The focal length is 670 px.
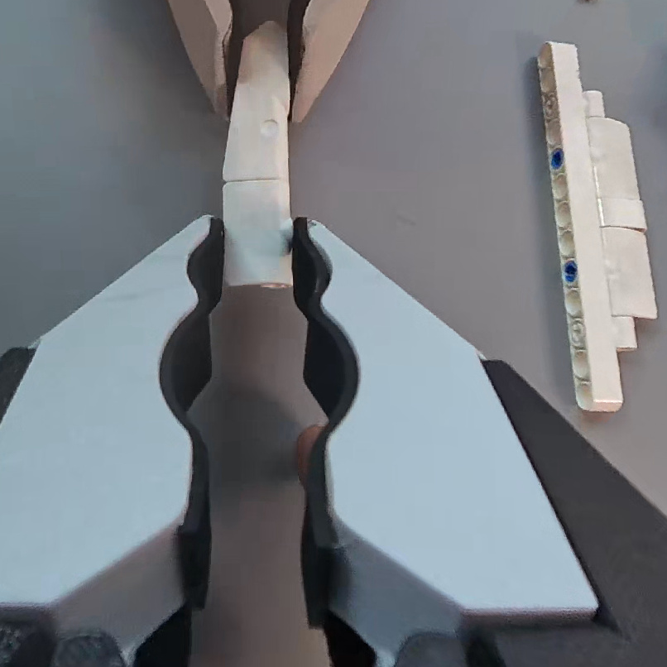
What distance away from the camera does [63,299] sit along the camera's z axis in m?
0.146

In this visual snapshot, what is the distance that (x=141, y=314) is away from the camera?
100mm

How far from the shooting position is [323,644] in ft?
0.495

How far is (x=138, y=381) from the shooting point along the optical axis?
0.088 meters

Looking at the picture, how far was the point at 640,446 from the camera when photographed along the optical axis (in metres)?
0.183

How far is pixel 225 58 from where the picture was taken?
146 millimetres

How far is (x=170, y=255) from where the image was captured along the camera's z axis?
4.47 inches
